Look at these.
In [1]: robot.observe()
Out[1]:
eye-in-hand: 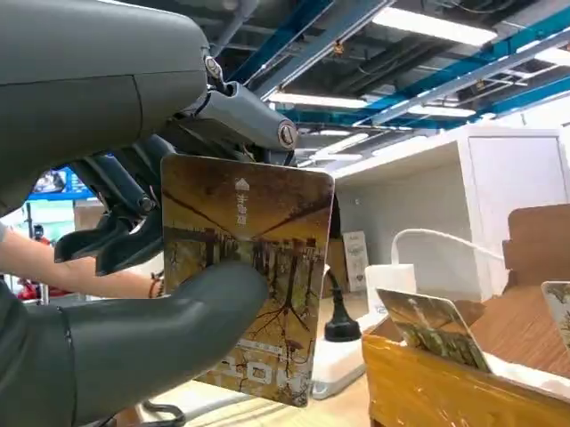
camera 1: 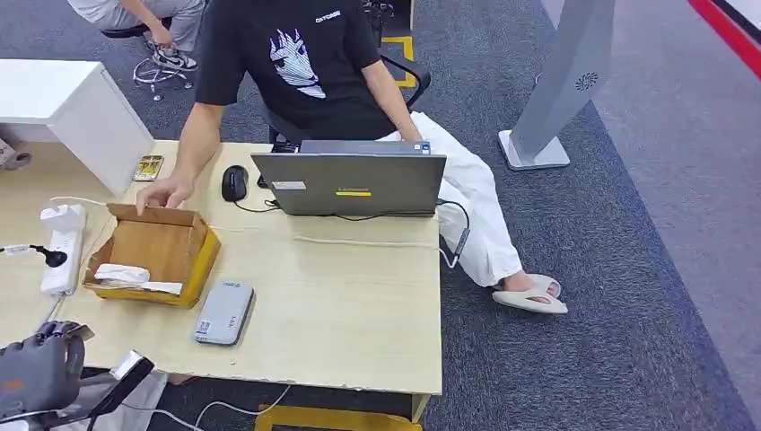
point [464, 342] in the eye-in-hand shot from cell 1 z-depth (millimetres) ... 184
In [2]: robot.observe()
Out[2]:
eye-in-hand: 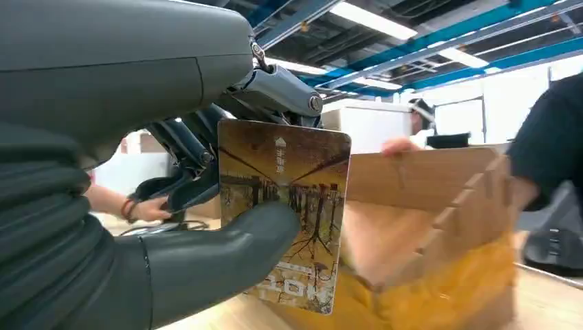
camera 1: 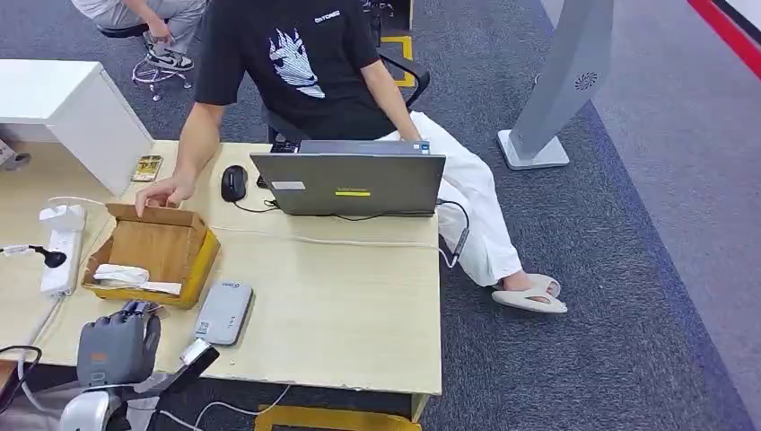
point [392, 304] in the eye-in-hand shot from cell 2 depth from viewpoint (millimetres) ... 158
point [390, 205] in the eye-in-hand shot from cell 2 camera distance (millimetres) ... 336
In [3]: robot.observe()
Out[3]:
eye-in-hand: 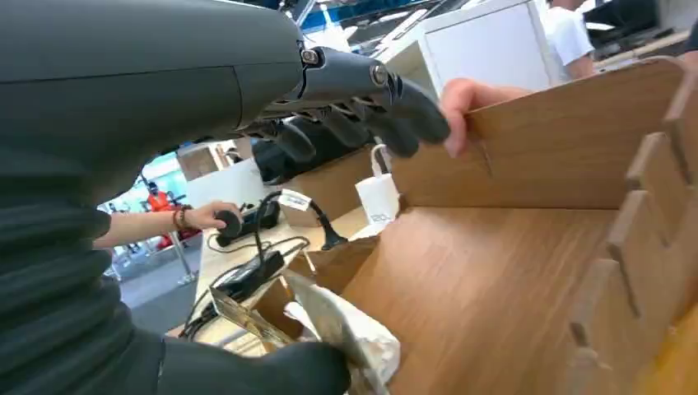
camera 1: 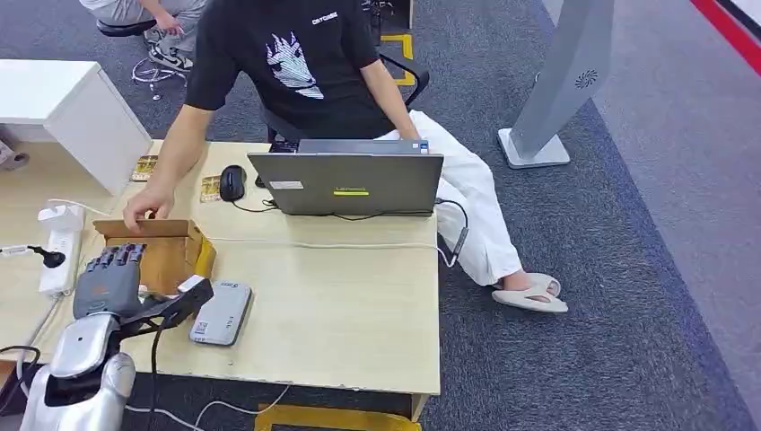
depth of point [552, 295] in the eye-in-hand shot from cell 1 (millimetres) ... 141
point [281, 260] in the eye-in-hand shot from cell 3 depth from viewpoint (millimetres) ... 586
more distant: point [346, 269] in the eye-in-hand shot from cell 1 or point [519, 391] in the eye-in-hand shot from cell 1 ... point [346, 269] in the eye-in-hand shot from cell 1
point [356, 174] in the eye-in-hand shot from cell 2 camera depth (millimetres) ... 381
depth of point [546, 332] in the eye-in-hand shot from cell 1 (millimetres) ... 265
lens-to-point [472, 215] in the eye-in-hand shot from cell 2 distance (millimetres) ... 205
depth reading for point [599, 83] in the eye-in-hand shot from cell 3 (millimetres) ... 155
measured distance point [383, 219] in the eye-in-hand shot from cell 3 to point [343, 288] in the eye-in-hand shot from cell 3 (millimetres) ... 171
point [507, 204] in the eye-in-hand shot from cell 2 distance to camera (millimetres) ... 235
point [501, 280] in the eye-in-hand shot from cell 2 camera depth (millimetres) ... 225
